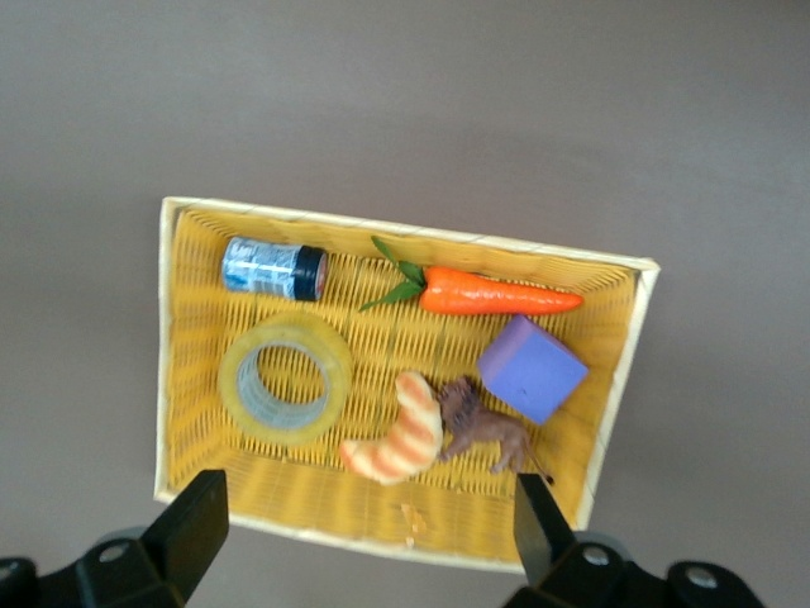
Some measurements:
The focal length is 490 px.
1. Looking from the camera, on which side of the carrot @ x=446, y=290 would you find the tape @ x=274, y=421, left or right?
left
2. To move the view from the carrot @ x=446, y=290 over to the tape @ x=274, y=421, should the camera pan left or right?
left
